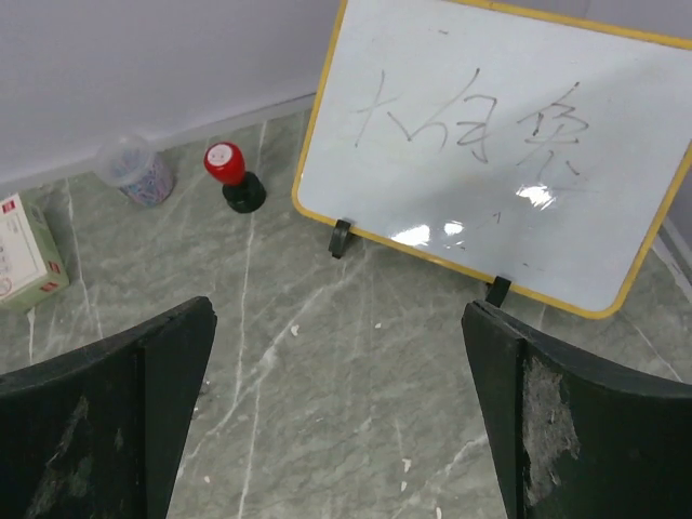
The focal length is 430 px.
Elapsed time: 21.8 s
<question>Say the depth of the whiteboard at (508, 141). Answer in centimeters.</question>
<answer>34.3</answer>
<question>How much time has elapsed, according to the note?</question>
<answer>21.8 s</answer>
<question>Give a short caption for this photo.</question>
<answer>Gripper above a grey marble-patterned surface</answer>
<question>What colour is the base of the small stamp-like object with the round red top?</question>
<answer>black</answer>
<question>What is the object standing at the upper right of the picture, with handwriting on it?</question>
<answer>a whiteboard</answer>
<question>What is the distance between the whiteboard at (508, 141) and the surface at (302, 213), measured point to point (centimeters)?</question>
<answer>19.4</answer>
